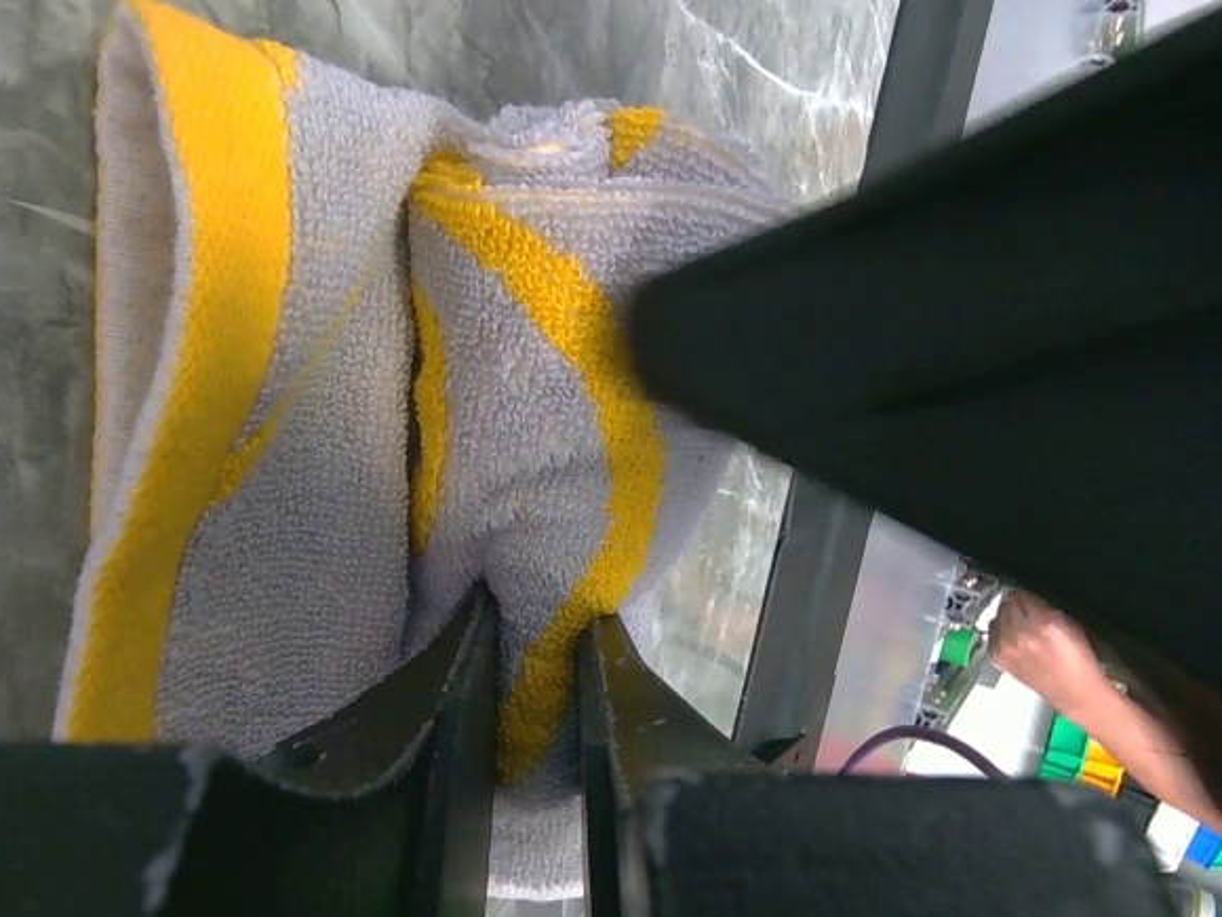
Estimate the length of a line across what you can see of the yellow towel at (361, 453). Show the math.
Actual size: about 8.8 cm
Edges: (95, 396), (694, 525)
Size in pixels = sqrt((694 - 95)^2 + (525 - 396)^2) = 613 px
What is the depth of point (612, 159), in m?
0.118
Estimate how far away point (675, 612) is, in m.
0.266
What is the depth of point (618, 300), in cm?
11.5
